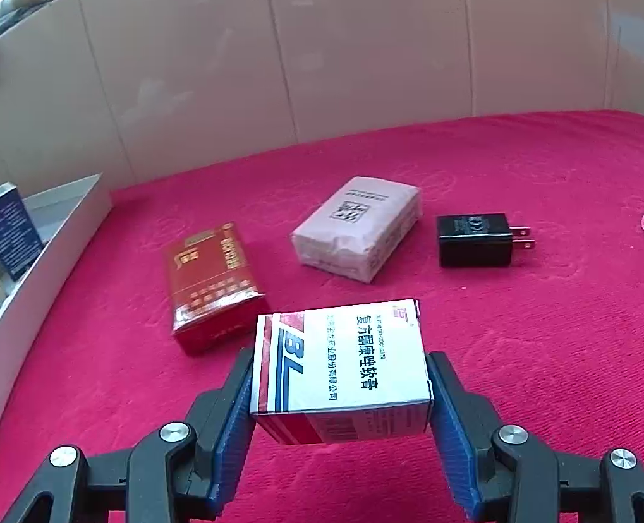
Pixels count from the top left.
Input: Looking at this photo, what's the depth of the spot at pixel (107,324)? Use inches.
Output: 9.2 in.
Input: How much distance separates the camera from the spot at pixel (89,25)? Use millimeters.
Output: 304 mm.
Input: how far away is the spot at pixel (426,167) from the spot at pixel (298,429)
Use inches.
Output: 10.5 in.
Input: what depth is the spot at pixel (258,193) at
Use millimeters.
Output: 332 mm.
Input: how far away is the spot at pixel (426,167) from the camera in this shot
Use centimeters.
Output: 31.5 cm.
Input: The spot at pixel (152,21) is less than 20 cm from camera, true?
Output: No.
